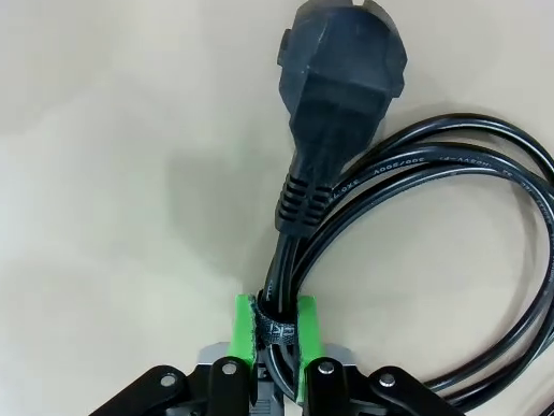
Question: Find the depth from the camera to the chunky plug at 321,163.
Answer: around 9.9cm

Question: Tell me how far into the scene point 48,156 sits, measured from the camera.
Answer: around 13.9cm

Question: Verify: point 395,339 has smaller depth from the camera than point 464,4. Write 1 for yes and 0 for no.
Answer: 0

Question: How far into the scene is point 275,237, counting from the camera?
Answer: around 14.7cm

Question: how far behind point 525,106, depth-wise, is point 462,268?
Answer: around 2.7cm

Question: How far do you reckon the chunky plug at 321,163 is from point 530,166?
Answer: around 9.4cm

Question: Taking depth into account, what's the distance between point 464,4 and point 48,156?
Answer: around 16.7cm

